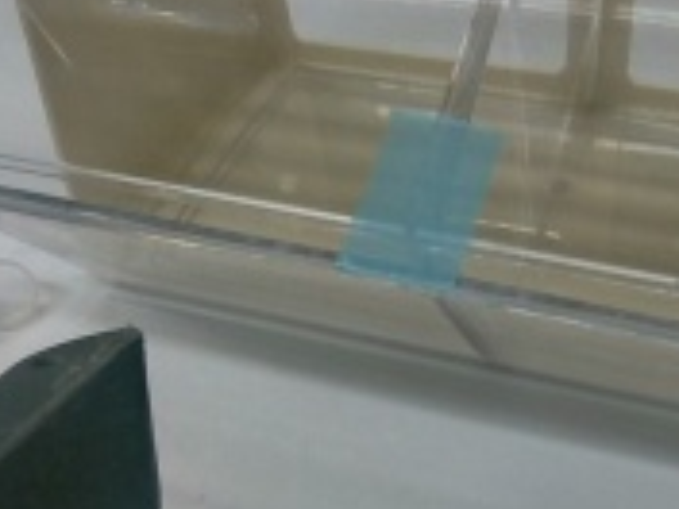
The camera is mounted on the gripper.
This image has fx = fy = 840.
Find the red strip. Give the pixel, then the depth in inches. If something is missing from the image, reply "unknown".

unknown

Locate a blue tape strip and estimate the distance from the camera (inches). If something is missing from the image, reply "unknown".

<422, 202>, 5.5 inches

